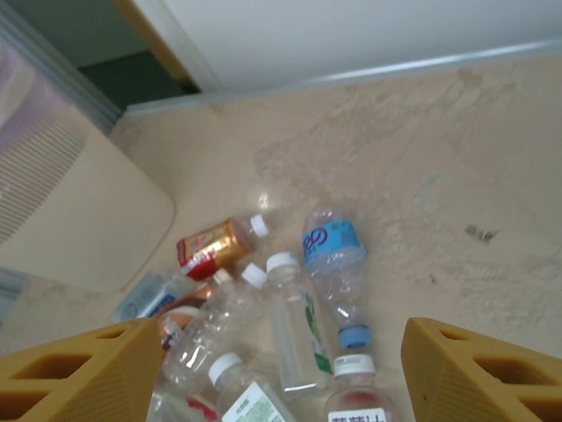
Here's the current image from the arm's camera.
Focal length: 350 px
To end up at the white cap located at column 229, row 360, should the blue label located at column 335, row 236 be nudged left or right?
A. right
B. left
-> B
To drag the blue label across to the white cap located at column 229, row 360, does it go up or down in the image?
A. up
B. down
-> B
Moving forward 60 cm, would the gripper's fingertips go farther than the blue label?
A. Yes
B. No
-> A
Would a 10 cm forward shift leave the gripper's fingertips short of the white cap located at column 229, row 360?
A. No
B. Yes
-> B
